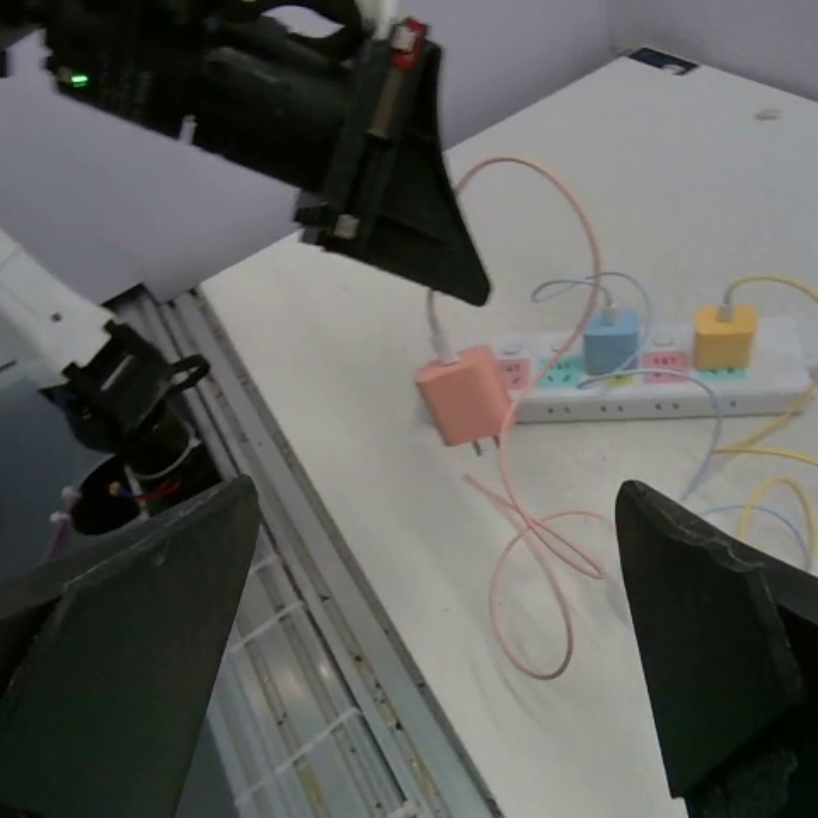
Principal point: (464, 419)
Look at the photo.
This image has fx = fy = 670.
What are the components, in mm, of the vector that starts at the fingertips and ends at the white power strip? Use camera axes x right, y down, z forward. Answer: (228, -40, 341)
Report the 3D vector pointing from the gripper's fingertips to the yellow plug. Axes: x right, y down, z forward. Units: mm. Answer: (193, -82, 329)
